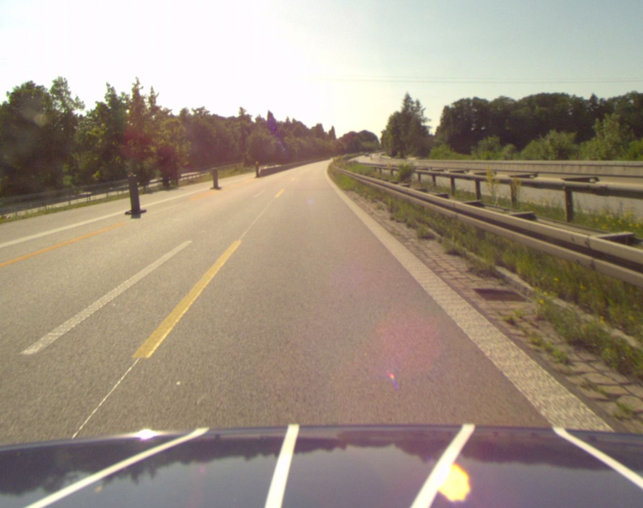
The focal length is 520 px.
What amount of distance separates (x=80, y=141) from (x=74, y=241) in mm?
58119

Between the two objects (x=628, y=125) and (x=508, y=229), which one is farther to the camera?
(x=628, y=125)

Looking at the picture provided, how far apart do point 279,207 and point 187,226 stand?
16.6 feet

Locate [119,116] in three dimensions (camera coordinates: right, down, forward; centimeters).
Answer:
(-1374, -925, 3319)

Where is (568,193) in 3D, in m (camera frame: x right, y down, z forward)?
(3.56, -0.90, 7.67)

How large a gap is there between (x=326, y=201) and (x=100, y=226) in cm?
898

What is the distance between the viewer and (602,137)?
3243 cm

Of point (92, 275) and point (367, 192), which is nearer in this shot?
point (92, 275)

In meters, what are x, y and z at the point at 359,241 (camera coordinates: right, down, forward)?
(0.73, -0.30, 10.69)

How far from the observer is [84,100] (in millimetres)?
66177

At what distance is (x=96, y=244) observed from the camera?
1063cm

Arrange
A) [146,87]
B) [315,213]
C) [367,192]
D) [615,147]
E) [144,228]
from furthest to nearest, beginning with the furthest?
[146,87]
[615,147]
[367,192]
[315,213]
[144,228]

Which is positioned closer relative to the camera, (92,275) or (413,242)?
(92,275)

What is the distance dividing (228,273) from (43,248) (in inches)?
198

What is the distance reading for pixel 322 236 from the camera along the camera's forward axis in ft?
37.2

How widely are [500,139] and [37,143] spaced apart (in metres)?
51.6

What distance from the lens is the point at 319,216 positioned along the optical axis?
1513 cm

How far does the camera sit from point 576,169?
71.0 ft

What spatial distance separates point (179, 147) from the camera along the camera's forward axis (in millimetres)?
48939

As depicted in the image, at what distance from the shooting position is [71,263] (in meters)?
8.70

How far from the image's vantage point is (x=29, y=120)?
178 ft

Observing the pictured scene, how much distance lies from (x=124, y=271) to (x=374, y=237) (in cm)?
522

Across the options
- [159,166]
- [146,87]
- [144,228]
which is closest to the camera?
[144,228]
